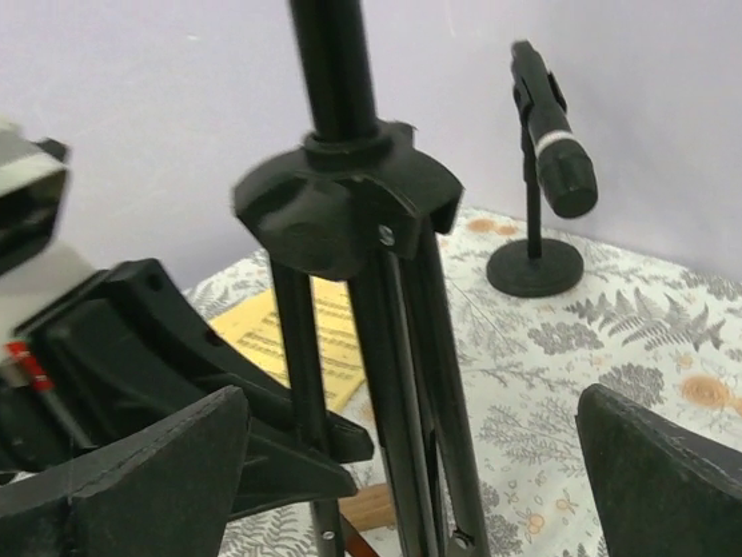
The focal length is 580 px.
Is it accurate to tell a viewer of this photo that the small wooden block at (368, 508) sits on the right side of the black microphone?
A: no
B: yes
A
If a visual-servo error is the small wooden block at (368, 508)'s pixel position minus the black microphone's, does the x part of that error point left or right?
A: left
B: right
A
If a printer prints this photo starting from its bottom edge, which of the small wooden block at (368, 508) or the black microphone gets printed first?
A: the small wooden block
B: the black microphone
A
With image rows numbered from the top starting at zero, is the row number of the small wooden block at (368, 508) smaller than that of the black microphone?
A: yes
B: no
B
